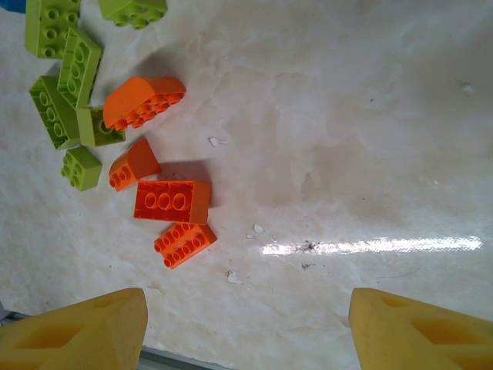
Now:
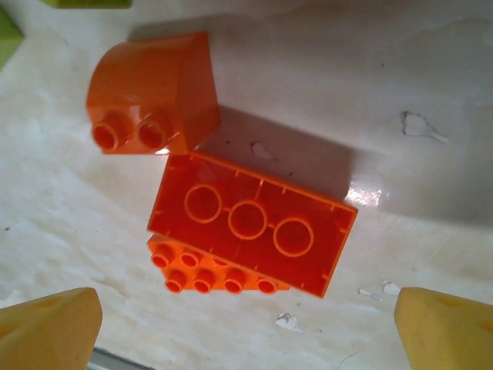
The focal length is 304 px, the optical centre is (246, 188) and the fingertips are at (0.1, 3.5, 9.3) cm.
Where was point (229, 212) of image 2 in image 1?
[158, 200]
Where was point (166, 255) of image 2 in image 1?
[159, 244]
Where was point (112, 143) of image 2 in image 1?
[114, 184]
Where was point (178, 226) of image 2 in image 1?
[144, 213]
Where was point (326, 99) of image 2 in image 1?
[185, 145]
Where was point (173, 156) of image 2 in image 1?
[138, 185]
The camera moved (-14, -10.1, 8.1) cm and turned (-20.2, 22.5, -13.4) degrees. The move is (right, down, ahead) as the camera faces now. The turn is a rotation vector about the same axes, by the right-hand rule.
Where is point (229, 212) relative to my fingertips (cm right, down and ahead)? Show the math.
In image 1: (158, 200)
Lens distortion: small
Without the rotation = (158, 200) rotated by (20.2, -22.5, 13.4) degrees = (4, 33)
Shift in x = 4 - 229 = -225 px
Pixels from centre = 4 - 246 = -242 px
Depth = (focal length * move right - pixels from centre * move ahead) / shift = (304 * (-14) - (-242) * 8.1) / (-225) = (-4256 - (-1960.2)) / (-225) = -2295.8 / (-225) = 10.2 cm
Right of the camera = (x - centre x) * depth / focal length = (229 - 246) * 10.2 / 304 = -0.6 cm
Down from the camera = (y - centre y) * depth / focal length = (212 - 188) * 10.2 / 304 = 0.8 cm
From the fingertips = (right, down, depth) - fingertips = (-0.6, 0.8, 10.2) - (0.1, 3.5, 9.3) = (-0.7, -2.7, 0.9) cm
Between the fingers? no
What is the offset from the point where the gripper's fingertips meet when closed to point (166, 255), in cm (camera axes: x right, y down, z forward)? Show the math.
In image 1: (159, 244)
Lens distortion: small
Without the rotation = (159, 244) rotated by (20.2, -22.5, 13.4) degrees = (2, 92)
Shift in x = 2 - 166 = -164 px
Pixels from centre = 2 - 246 = -244 px
Depth = (focal length * move right - pixels from centre * move ahead) / shift = (304 * (-14) - (-244) * 8.1) / (-164) = (-4256 - (-1976.4)) / (-164) = -2279.6 / (-164) = 13.9 cm
Right of the camera = (x - centre x) * depth / focal length = (166 - 246) * 13.9 / 304 = -3.7 cm
Down from the camera = (y - centre y) * depth / focal length = (255 - 188) * 13.9 / 304 = 3.1 cm
From the fingertips = (right, down, depth) - fingertips = (-3.7, 3.1, 13.9) - (0.1, 3.5, 9.3) = (-3.8, -0.4, 4.6) cm
Between the fingers? no
